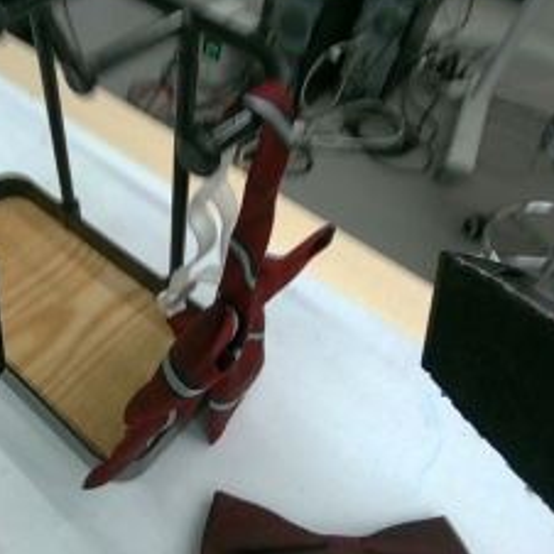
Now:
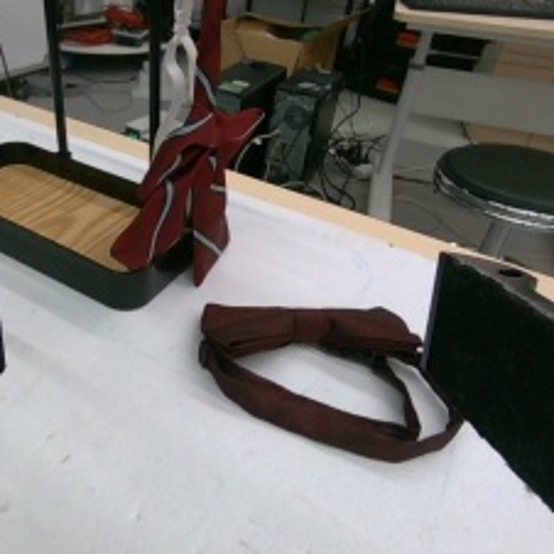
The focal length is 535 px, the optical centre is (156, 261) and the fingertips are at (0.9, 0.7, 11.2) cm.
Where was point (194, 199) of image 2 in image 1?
[215, 371]
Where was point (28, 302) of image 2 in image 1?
out of view
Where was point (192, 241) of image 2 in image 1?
[209, 408]
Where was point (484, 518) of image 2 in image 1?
out of view
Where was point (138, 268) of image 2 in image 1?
[130, 461]
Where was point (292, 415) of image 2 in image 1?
out of view
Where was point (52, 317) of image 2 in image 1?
[25, 484]
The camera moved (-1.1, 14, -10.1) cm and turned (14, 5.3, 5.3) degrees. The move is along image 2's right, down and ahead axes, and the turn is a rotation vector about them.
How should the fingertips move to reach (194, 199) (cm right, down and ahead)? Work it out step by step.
In image 1: (215, 371)
Lens distortion: small
Without the rotation = (215, 371) rotated by (-14, -5.3, -5.3) degrees = (185, 512)
Shift in y = 512 - 199 = 313 px
Pixels from centre = 512 - 261 = 251 px
Depth = (focal length × move down - pixels from centre × move ahead) / shift = (535 × 14 - 251 × (-10.1)) / 313 = (7490 - (-2535.1)) / 313 = 10025.1 / 313 = 32.0 cm
Right of the camera = (x - centre x) × depth / focal length = (194 - 156) × 32.0 / 535 = 2.3 cm
Down from the camera = (y - centre y) × depth / focal length = (199 - 261) × 32.0 / 535 = -3.7 cm
Offset = (right, down, depth) - fingertips = (2.3, -3.7, 32.0) - (0.9, 0.7, 11.2) = (1.4, -4.4, 20.8) cm
Between the fingers? no
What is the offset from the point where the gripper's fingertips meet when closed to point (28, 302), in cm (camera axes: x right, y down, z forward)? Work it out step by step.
In image 1: out of view, so can't triangulate
Estimated depth ≈ 32.8 cm
Right of the camera = (x - centre x) × depth / focal length = (28 - 156) × 32.8 / 535 = -7.8 cm
Down from the camera = (y - centre y) × depth / focal length = (302 - 261) × 32.8 / 535 = 2.5 cm
Offset = (right, down, depth) - fingertips = (-7.8, 2.5, 32.8) - (0.9, 0.7, 11.2) = (-8.7, 1.8, 21.6) cm
Between the fingers? no
